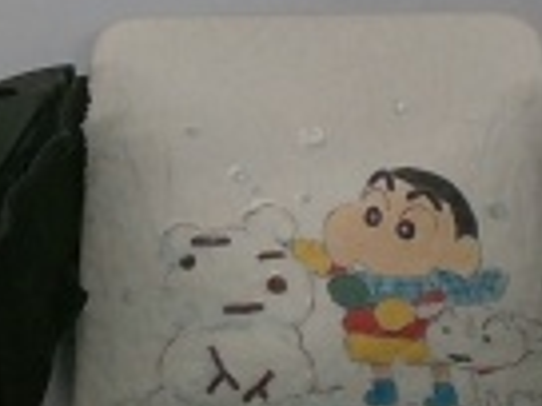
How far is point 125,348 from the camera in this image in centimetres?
8.6

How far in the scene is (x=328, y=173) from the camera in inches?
3.58

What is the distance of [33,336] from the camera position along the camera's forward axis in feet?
0.258

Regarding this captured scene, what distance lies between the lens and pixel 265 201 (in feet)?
0.295

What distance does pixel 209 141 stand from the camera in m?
0.092

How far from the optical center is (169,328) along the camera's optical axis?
3.41 inches

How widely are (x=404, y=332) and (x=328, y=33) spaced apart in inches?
1.31

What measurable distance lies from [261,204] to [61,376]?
2.7 cm

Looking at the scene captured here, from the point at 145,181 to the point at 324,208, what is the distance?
0.019 metres

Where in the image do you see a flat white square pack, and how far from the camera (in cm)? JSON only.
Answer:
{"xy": [332, 145], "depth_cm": 9.2}

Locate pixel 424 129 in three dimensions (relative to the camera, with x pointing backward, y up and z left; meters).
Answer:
(-0.092, 0.008, -0.016)

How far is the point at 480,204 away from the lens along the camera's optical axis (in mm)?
90

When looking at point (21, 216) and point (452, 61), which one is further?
point (452, 61)

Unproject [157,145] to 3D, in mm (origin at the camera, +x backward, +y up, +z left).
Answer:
(-92, 6, 12)

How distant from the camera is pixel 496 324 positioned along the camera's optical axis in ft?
0.285

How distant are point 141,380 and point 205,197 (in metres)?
0.019
